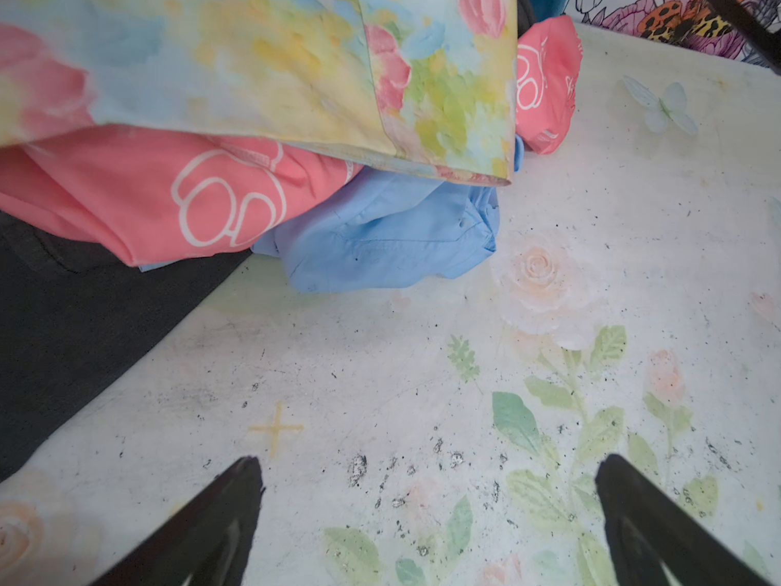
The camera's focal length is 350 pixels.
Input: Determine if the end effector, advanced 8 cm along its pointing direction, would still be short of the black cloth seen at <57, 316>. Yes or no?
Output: yes
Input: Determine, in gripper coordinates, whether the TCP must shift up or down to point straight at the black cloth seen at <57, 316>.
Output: down
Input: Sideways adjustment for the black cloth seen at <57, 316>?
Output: 8.9 in to the left
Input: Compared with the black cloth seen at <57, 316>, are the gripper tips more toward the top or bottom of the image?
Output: bottom
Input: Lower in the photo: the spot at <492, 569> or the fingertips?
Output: the spot at <492, 569>
